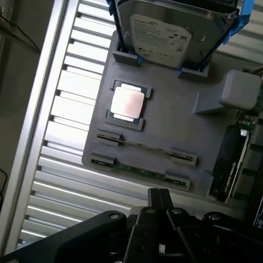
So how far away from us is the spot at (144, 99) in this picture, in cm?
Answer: Roughly 30.6 centimeters.
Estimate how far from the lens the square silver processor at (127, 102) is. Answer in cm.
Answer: Depth: 30.4 centimeters.
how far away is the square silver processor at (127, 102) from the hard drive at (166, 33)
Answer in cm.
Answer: Roughly 11.6 centimeters in a straight line.
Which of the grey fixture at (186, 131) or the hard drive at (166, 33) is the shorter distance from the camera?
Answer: Should be the hard drive.
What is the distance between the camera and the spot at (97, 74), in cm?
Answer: Roughly 33.0 centimeters.
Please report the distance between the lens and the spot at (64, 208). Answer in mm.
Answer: Maybe 339 millimeters.
